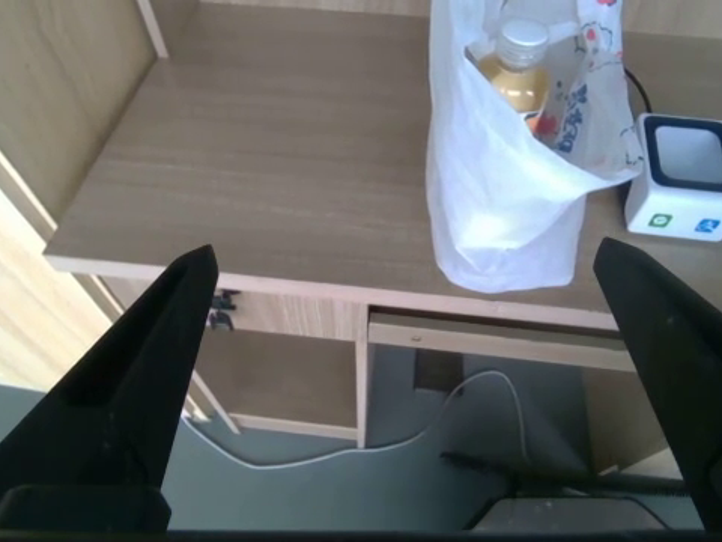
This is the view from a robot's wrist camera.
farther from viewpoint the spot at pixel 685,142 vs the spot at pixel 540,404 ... spot at pixel 540,404
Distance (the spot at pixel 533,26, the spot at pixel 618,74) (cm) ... 12
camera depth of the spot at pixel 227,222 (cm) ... 48
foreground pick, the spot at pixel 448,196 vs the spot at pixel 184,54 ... spot at pixel 448,196
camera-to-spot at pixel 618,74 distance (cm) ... 45
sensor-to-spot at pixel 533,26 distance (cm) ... 38
